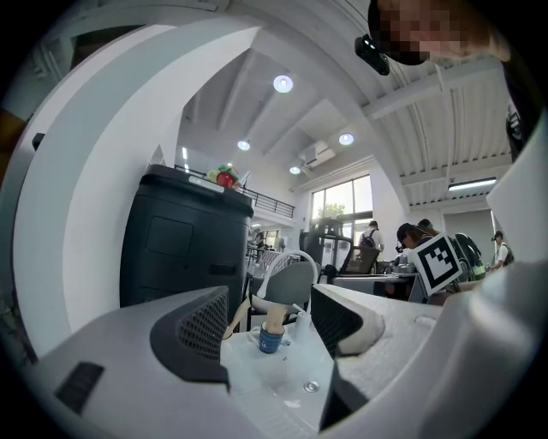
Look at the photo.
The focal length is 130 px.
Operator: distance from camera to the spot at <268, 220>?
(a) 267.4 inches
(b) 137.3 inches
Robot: a
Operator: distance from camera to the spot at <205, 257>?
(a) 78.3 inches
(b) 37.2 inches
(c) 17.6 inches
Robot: c
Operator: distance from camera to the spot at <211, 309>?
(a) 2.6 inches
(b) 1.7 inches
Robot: a
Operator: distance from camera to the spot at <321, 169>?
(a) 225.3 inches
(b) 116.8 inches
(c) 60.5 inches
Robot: a
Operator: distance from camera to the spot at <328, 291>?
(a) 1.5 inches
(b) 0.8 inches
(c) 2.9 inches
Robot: c
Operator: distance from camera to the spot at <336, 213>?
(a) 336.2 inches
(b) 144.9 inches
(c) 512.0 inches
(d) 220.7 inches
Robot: d
